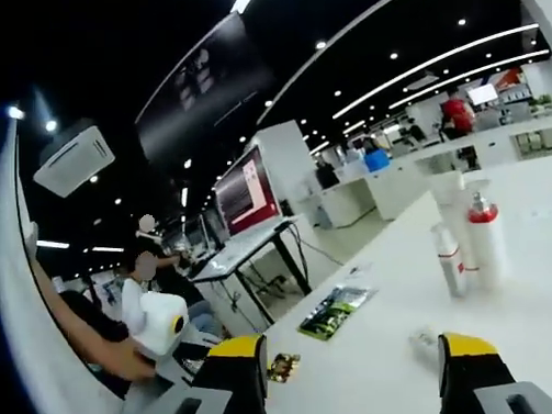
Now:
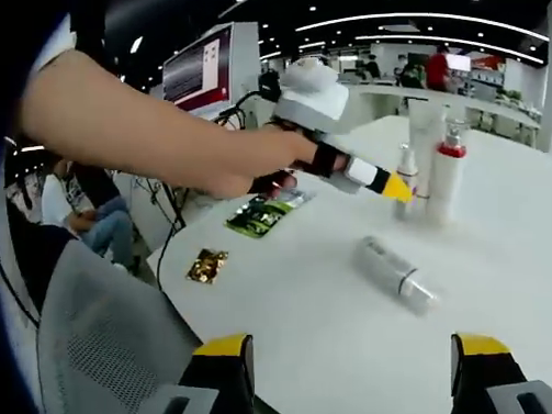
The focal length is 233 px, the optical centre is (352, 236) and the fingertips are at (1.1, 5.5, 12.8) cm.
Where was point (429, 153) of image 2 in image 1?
[463, 224]
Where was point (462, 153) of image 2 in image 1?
[492, 214]
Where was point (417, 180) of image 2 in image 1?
[460, 256]
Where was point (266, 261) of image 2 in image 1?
[334, 362]
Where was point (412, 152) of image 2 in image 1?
[446, 231]
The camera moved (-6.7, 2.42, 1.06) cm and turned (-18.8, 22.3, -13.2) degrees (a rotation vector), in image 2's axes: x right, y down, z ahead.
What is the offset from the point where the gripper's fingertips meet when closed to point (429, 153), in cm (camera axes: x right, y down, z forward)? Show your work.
Same point in image 1: (463, 224)
Lens distortion: small
With the camera's turn undone = (463, 224) rotated by (18.8, -22.3, 13.2) degrees = (377, 163)
Disparity in x = 377 - 429 = -52 px
Pixels from centre = 377 - 352 = 25 px
Depth = (focal length * move right - pixels from centre * move ahead) / disparity = (233 * (-6.7) - 25 * 1.06) / (-52) = (-1561.1 - 26.5) / (-52) = -1587.6 / (-52) = 30.5 cm
Right of the camera ~ 11.1 cm
Down from the camera ~ -11.9 cm
From the fingertips = (right, down, depth) - fingertips = (11.1, -11.9, 30.5) - (1.1, 5.5, 12.8) = (10.0, -17.4, 17.7) cm
Between the fingers? no
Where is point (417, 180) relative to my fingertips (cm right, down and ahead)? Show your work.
Same point in image 1: (460, 256)
Lens distortion: too large to triangulate
Depth ~ 32.8 cm
Right of the camera ~ 9.6 cm
Down from the camera ~ -8.2 cm
From the fingertips = (right, down, depth) - fingertips = (9.6, -8.2, 32.8) - (1.1, 5.5, 12.8) = (8.5, -13.7, 20.0) cm
Between the fingers? no
